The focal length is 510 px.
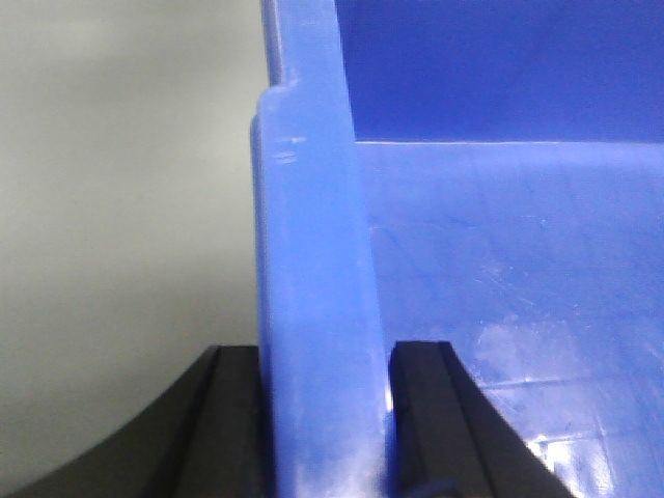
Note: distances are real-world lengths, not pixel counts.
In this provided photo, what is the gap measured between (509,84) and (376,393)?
24.6 cm

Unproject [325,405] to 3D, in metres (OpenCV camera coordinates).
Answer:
(0.001, 0.028, 0.082)

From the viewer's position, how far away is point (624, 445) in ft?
0.90

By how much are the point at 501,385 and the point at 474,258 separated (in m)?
0.07

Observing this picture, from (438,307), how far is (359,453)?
213 millimetres

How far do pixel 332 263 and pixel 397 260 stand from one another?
0.693 ft

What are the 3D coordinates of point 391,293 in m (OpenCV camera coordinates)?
(0.040, 0.038, 0.287)

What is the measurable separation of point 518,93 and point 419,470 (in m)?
0.26

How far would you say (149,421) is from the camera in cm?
7.9

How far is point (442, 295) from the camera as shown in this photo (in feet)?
0.95

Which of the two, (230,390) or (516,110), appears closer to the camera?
(230,390)

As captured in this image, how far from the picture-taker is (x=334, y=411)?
0.266 feet

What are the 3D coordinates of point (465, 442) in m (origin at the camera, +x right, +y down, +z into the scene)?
(0.021, 0.032, 0.076)

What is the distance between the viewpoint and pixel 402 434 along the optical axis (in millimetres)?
81

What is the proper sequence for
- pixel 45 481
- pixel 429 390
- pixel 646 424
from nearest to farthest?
pixel 45 481 < pixel 429 390 < pixel 646 424

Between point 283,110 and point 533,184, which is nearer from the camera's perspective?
point 283,110

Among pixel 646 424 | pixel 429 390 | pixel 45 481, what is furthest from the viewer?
pixel 646 424

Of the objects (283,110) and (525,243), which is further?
(525,243)

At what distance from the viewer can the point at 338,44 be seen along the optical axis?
111 millimetres

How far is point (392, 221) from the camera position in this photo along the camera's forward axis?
0.31 meters

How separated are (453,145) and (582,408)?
16.7cm

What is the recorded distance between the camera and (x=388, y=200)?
310 millimetres

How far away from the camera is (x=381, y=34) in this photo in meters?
0.25
